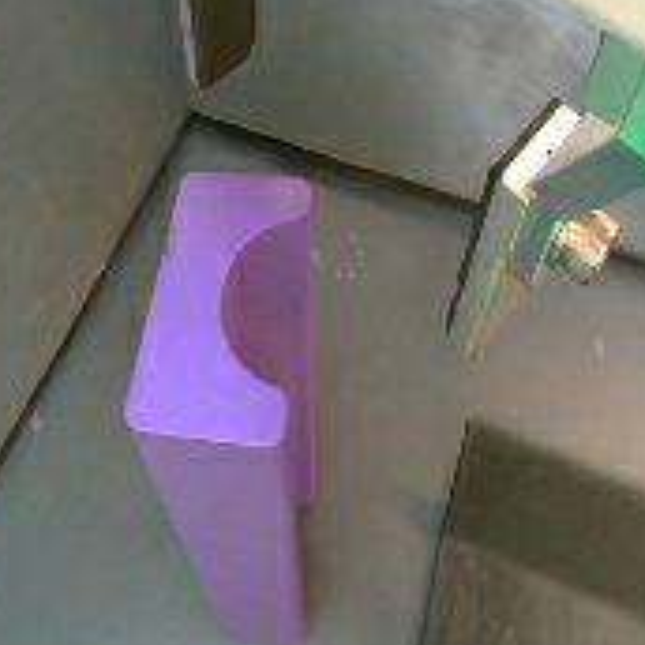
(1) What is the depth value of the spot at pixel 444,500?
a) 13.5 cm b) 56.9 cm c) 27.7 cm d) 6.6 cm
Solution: c)
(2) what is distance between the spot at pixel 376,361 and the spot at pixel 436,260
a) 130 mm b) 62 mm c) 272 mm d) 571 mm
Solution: b)
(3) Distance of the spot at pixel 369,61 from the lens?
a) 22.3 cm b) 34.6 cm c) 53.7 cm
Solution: b)
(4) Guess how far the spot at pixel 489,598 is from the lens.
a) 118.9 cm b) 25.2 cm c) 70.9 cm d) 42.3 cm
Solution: b)
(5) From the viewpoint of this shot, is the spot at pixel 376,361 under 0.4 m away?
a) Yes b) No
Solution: a)
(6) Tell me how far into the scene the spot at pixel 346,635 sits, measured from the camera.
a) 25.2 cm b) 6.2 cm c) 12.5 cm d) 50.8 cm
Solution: a)
